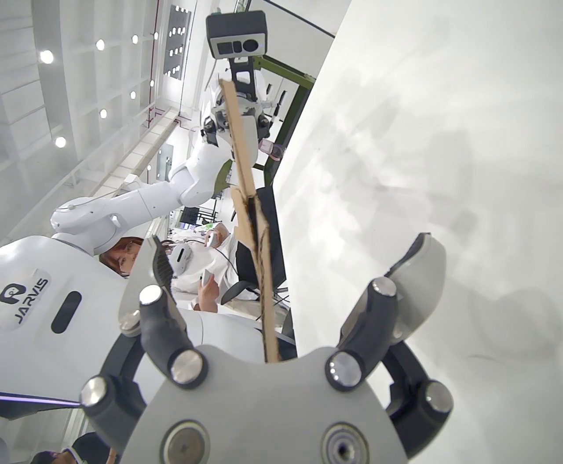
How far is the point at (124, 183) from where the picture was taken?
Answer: 5.123 meters
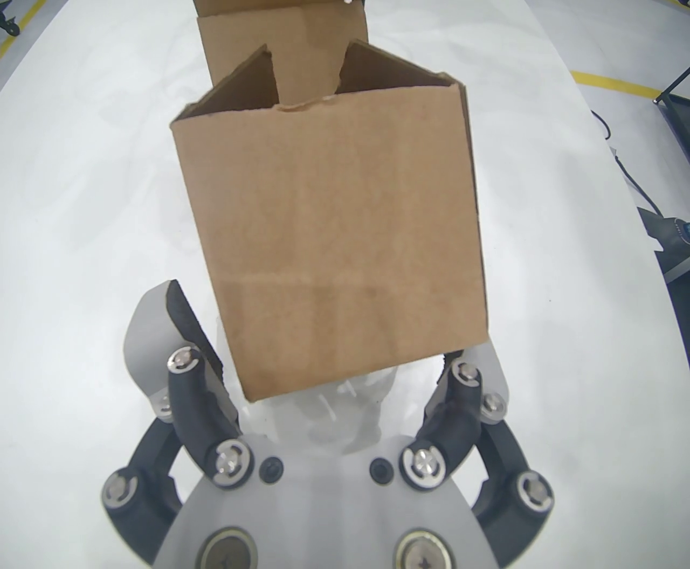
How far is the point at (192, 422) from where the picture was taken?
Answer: 0.065 meters
